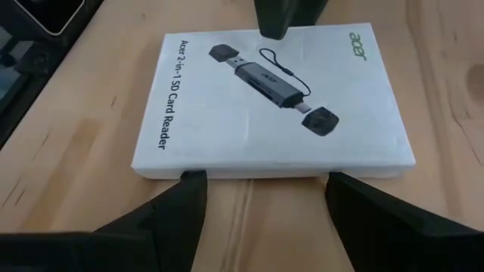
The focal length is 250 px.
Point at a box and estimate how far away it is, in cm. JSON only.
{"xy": [265, 168], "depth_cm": 10.1}
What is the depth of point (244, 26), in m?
0.157
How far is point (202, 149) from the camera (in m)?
0.105
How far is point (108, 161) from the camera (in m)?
0.121
